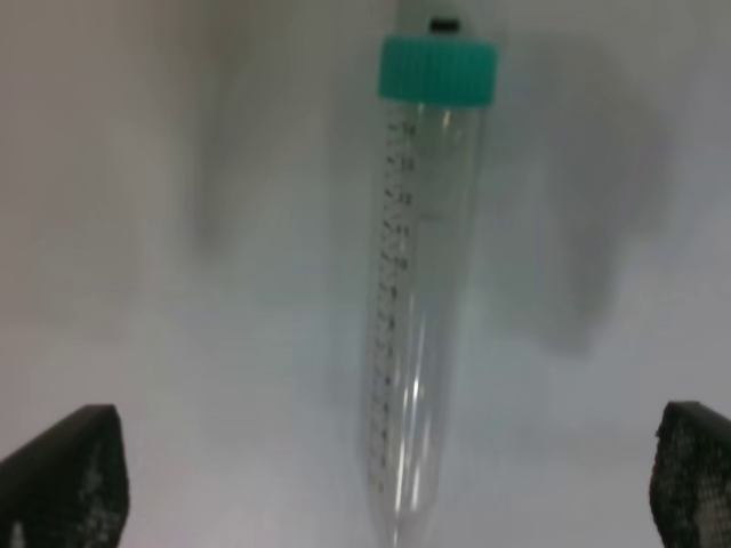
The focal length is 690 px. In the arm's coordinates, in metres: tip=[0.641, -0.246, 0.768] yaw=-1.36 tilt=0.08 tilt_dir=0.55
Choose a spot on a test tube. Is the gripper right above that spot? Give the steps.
Test tube: pixel (424, 308)
Where the gripper would land: (387, 366)
Error right in the picture ≈ 0.008 m
Error up in the picture ≈ 0.014 m
Picture right, in the arm's axes = (cos(yaw), sin(yaw)) = (cos(-1.36), sin(-1.36)) = (0.209, -0.978)
Picture up, in the arm's axes = (-sin(yaw), cos(yaw)) = (0.978, 0.209)
Move = error right * picture right + error up * picture up = 0.008 * (0.209, -0.978) + 0.014 * (0.978, 0.209) = (0.015, -0.005) m
Goal = tip + move = (0.641, -0.246) + (0.015, -0.005) = (0.656, -0.251) m
Length of the move = sqrt(0.015^2 + (-0.005)^2) = 0.016 m
Lined up (within 0.02 m)? 0.016 < 0.02, so yes
